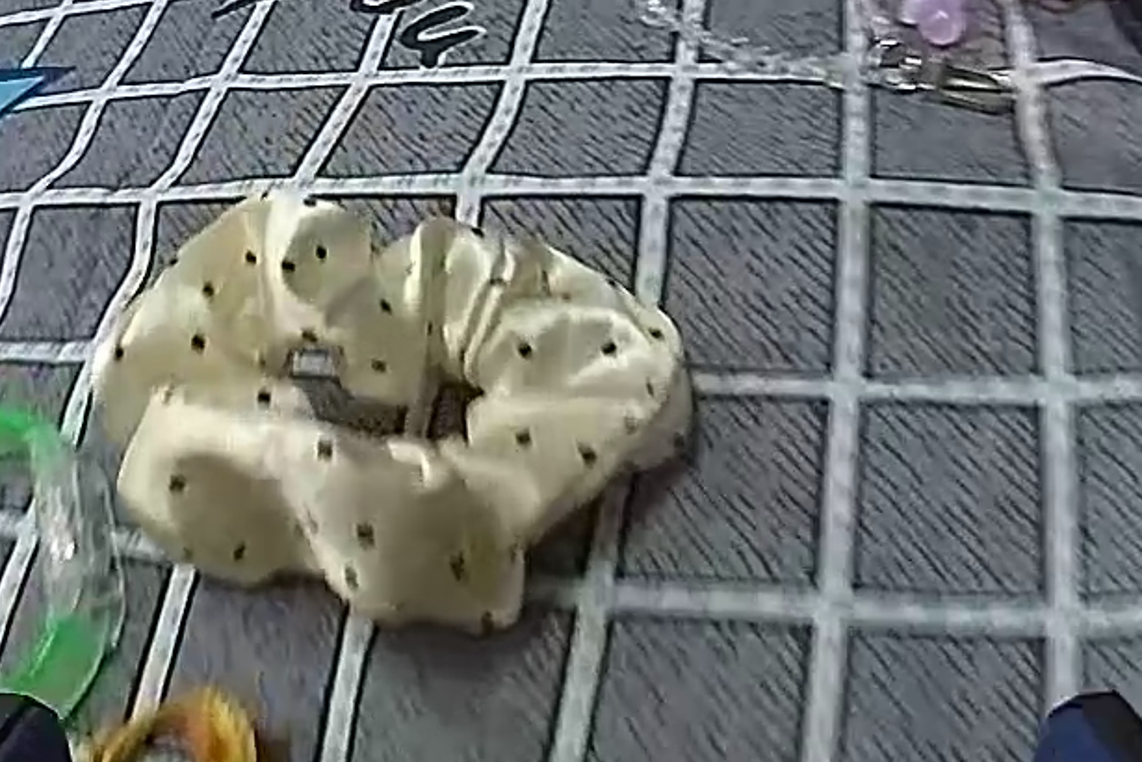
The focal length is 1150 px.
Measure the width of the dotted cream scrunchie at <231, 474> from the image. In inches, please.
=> It measures about 3.4in.
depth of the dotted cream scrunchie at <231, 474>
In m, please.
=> 0.163m.
